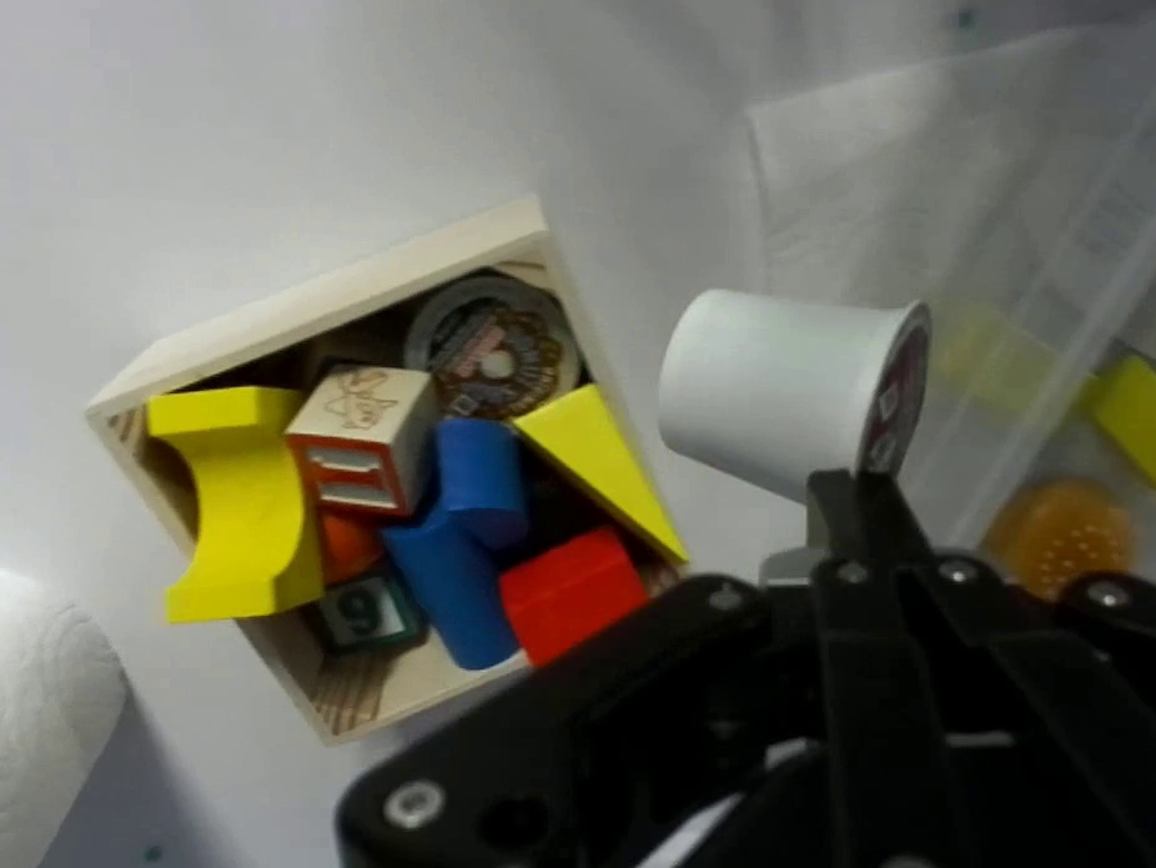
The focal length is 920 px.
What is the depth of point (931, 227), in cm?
33.2
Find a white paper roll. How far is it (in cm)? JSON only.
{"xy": [9, 691], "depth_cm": 27.9}
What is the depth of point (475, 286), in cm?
25.4
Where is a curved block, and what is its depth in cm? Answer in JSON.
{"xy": [254, 576], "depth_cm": 23.9}
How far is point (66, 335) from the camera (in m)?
0.288
